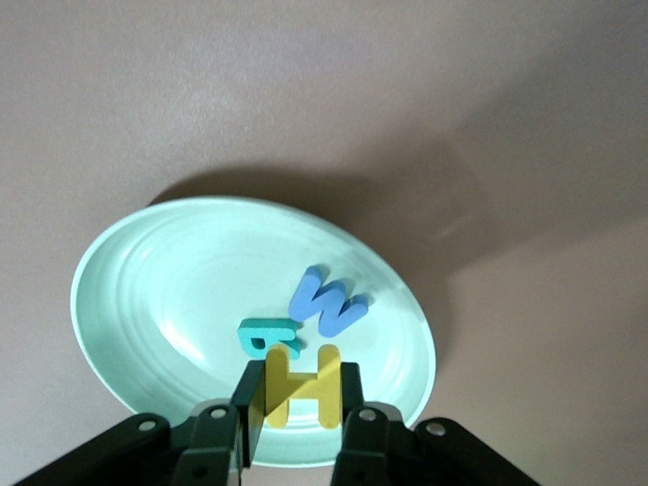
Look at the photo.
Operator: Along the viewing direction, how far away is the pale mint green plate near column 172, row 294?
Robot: approx. 0.225 m
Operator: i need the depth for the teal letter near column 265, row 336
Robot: approx. 0.220 m
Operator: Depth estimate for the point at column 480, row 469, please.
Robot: approx. 0.093 m
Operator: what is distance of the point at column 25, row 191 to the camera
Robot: approx. 0.207 m
